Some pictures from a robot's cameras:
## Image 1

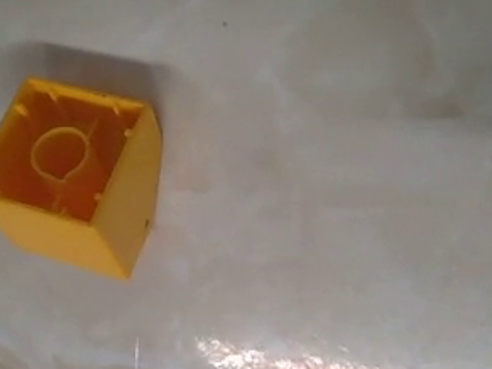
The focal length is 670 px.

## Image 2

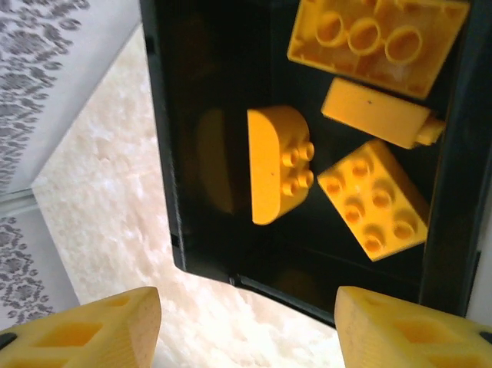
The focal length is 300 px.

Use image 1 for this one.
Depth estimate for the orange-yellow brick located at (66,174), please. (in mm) 140
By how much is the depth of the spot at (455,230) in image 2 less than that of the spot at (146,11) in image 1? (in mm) 78
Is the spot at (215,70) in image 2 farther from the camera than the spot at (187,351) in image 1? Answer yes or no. no
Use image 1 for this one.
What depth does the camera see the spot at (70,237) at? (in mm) 139
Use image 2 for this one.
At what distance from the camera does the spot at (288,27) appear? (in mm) 160
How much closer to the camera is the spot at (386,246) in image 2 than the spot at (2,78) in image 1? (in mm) 26
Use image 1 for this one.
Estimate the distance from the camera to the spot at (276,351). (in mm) 163
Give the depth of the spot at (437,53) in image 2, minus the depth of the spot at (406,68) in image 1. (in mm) -33
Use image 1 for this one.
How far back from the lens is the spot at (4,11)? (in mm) 159
